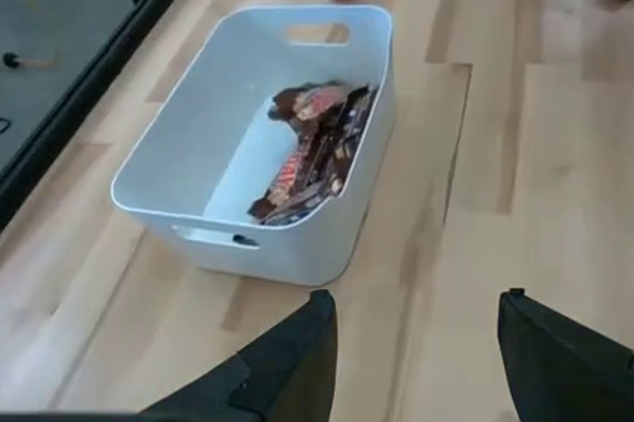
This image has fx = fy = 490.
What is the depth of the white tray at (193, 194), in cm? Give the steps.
True span ≈ 20.4 cm
Opposite edges: (216, 269), (299, 5)
Apparent span = sqrt((299 - 216)^2 + (269 - 5)^2) = 277 px
Distance from the camera = focal length * true span / apparent span = 490 * 20.4 / 277 = 36.1 cm
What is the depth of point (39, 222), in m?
0.395
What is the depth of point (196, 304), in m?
0.326
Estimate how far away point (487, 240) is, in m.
0.316
